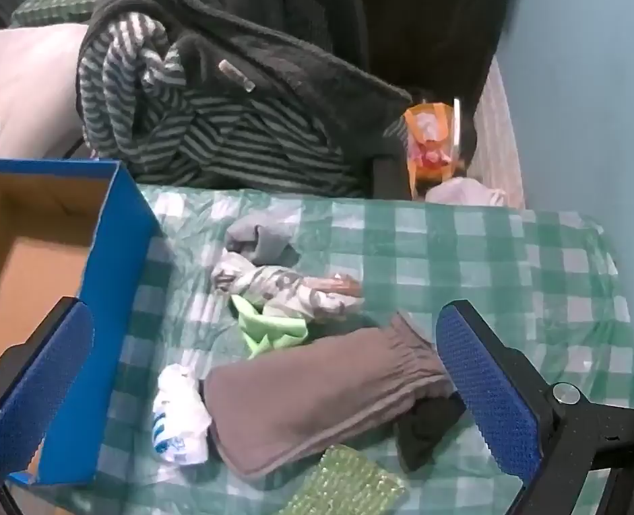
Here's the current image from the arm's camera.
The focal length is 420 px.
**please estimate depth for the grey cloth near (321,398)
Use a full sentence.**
From the viewpoint of this photo, the grey cloth near (321,398) is 12.9 in away.

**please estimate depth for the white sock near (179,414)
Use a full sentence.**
From the viewpoint of this photo, the white sock near (179,414) is 12.7 in away.

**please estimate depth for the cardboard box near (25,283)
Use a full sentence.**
From the viewpoint of this photo, the cardboard box near (25,283) is 16.4 in away.

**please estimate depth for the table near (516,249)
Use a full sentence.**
From the viewpoint of this photo, the table near (516,249) is 17.2 in away.

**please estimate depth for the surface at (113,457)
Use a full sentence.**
From the viewpoint of this photo, the surface at (113,457) is 13.4 in away.

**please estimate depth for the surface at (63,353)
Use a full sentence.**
From the viewpoint of this photo, the surface at (63,353) is 3.5 in away.

